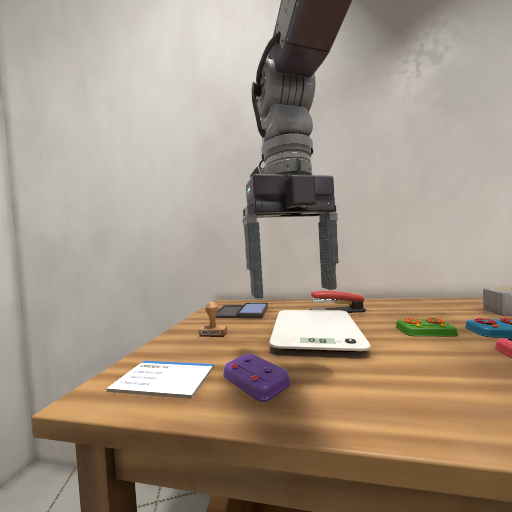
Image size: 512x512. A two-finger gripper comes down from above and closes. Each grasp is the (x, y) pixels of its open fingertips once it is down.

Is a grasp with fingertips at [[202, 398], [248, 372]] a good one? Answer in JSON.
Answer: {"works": false, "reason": "finger_hits_object"}

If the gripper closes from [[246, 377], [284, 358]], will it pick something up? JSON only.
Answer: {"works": false, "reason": "finger_hits_object"}

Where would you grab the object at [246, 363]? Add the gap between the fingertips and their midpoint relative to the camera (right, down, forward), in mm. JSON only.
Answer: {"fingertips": [[250, 402], [291, 373]], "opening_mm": 80, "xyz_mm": [22, 170, 294]}

